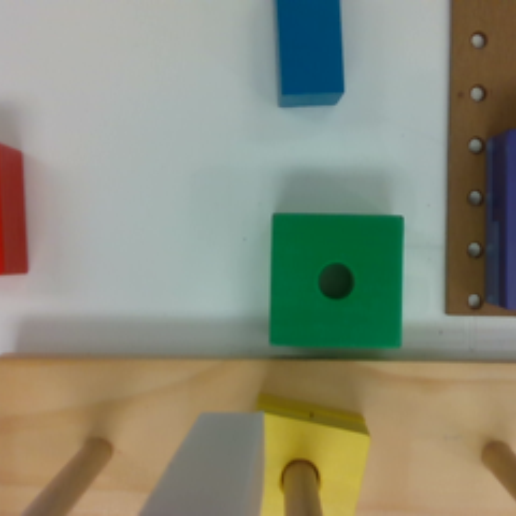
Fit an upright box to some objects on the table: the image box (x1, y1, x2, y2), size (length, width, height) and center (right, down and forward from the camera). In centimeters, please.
1. green block: [271, 213, 404, 348], [5.9, 5.9, 3.0], [3.6, 1.0, 30.9] cm

